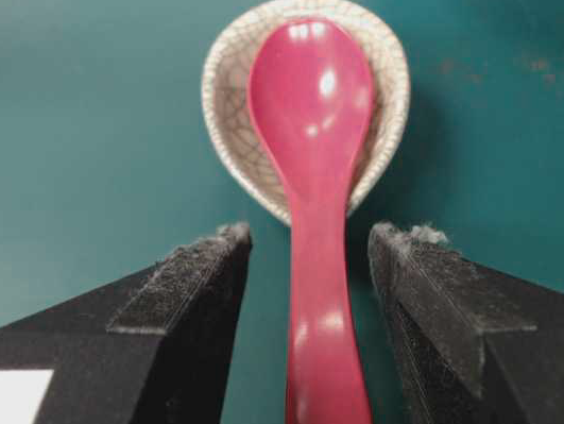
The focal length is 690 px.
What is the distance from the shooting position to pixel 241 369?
0.196m

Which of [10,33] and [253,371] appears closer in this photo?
[253,371]

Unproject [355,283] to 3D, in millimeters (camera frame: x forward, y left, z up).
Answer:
(209, -22, -22)

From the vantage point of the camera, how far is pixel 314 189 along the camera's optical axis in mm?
199

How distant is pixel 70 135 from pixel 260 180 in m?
0.083

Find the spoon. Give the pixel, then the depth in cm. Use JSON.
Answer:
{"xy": [317, 158], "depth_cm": 20.9}

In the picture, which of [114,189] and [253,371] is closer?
[253,371]

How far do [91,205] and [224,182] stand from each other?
4.6 centimetres

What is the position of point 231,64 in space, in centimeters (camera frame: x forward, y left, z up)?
(23.2, 1.7, 4.9)

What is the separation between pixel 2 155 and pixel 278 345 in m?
0.127

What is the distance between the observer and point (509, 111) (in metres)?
0.243

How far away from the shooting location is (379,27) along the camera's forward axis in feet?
0.752

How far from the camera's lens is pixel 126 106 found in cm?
26.1

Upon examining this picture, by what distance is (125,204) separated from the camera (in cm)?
23.4

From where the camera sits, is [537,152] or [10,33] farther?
[10,33]

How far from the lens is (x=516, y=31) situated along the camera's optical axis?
0.871 ft

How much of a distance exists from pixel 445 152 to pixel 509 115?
1.13 inches

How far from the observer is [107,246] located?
22.5cm
